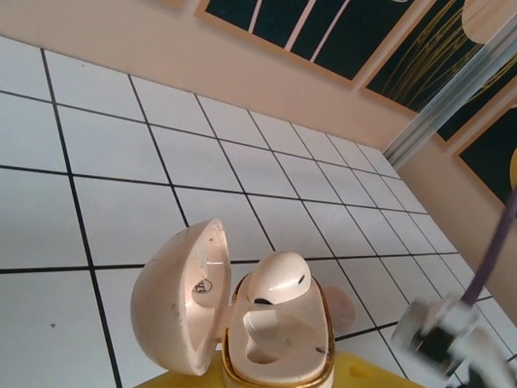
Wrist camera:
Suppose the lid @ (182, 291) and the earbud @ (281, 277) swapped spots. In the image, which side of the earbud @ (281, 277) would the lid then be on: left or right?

right

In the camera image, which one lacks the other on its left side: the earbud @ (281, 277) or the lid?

the lid

